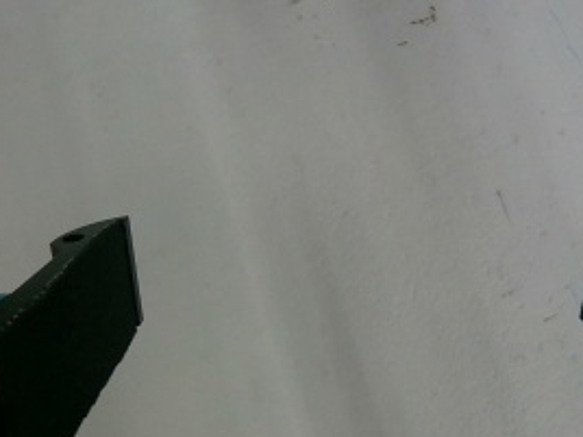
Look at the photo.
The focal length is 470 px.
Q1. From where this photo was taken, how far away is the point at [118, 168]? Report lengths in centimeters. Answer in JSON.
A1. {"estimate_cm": 22.3}

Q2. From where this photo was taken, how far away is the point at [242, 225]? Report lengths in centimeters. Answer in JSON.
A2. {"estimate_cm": 21.7}

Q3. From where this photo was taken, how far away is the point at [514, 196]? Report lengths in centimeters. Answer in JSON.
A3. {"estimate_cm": 21.2}

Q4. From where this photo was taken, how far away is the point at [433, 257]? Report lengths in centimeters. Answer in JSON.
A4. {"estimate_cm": 21.0}

